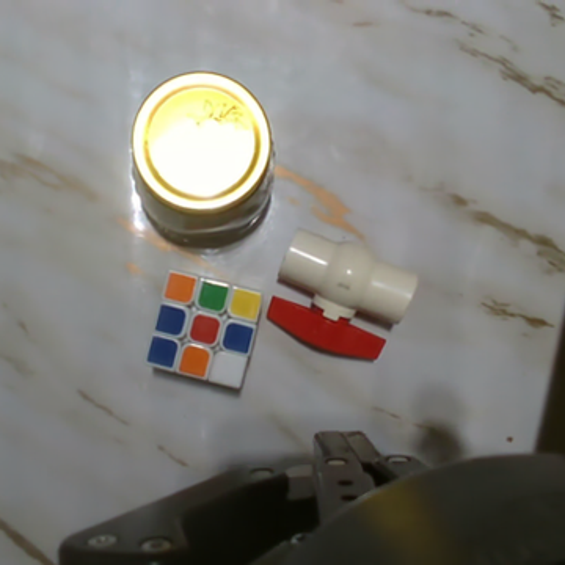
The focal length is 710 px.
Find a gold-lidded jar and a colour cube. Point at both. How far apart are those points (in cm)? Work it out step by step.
Gold-lidded jar: at (201, 142), depth ≈ 35.8 cm
Colour cube: at (203, 328), depth ≈ 38.6 cm
Gap in the image plane ≈ 9.6 cm
Depth gap = 38.6 − 35.8 = 2.8 cm
Straight-line distance = √(gap in the image plane² + depth gap²) = √(9.6² + 2.8²) = 10.0 cm
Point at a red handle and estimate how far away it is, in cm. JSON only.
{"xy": [327, 330], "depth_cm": 42.6}
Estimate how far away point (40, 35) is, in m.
0.448
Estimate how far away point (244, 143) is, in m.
0.358
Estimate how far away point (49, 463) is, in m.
0.438
